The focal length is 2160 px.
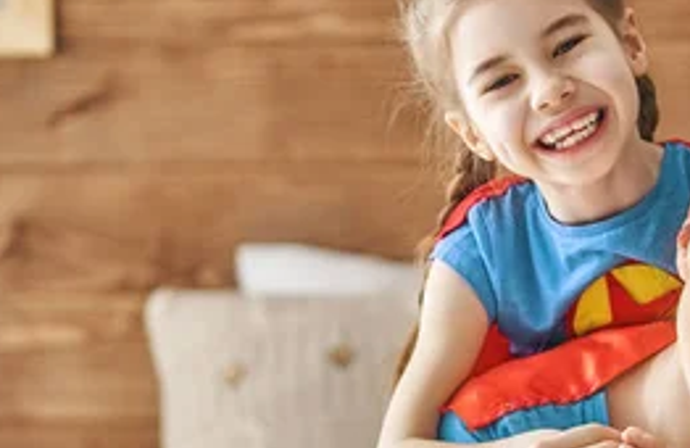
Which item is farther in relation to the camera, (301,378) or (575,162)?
(301,378)

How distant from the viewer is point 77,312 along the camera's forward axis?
3418 mm

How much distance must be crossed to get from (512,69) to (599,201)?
124 millimetres

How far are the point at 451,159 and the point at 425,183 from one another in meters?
1.29

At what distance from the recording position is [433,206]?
3394mm

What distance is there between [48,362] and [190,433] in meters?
0.44

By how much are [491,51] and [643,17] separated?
5.71 feet

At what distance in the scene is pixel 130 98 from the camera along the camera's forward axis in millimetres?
3402

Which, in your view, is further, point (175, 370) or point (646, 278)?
point (175, 370)

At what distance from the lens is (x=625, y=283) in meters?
1.66

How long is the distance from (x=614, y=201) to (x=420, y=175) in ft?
5.38

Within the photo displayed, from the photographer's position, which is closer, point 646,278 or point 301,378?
point 646,278

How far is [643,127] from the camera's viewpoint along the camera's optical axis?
6.17 feet

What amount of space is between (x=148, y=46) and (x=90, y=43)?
90 millimetres

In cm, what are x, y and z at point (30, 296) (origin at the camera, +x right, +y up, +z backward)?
(-49, -11, -342)

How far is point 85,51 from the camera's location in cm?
340

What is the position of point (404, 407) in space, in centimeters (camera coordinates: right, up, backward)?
(5, -14, -167)

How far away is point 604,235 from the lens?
166cm

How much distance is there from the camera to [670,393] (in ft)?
5.13

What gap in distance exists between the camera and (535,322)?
1.69 m

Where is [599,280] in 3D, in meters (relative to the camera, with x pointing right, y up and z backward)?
(0.20, -0.04, -1.67)
